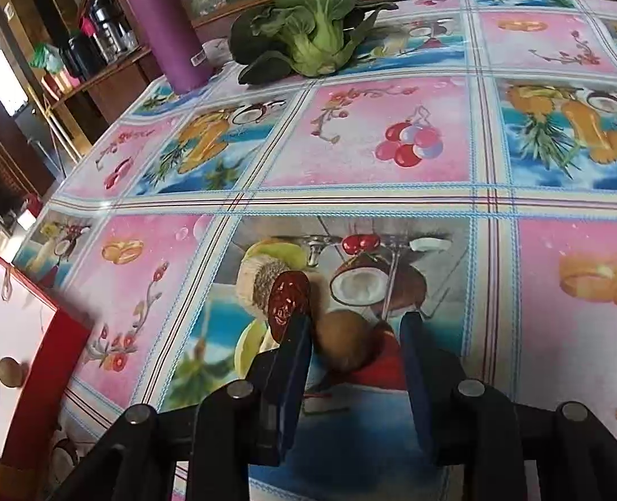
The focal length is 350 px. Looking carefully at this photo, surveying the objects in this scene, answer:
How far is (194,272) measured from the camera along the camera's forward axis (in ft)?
0.605

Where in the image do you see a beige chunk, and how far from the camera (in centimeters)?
(259, 278), 15.1 centimeters

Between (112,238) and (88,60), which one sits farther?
(88,60)

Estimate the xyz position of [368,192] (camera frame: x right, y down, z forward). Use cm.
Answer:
(3.0, -3.0, 17.6)

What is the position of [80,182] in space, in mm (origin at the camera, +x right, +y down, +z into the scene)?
(-265, -72, 334)

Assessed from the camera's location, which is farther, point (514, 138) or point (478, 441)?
point (514, 138)

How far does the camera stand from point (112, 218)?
0.260 m

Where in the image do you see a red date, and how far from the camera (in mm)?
[287,295], 133 mm

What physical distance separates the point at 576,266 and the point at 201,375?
0.548 feet

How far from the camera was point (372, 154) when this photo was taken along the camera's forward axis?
19.5 centimetres

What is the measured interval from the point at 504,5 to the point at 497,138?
256 millimetres

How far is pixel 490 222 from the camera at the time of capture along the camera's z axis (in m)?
0.140

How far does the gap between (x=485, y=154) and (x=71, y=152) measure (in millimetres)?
2274

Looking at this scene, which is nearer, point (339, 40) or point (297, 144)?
point (297, 144)

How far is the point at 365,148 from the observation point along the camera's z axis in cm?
20.0

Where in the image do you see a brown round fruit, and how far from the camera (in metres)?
(341,338), 0.119 metres

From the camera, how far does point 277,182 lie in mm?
208

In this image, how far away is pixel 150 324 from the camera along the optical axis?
0.173 m

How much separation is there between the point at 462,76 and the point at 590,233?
165mm

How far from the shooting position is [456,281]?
130 mm
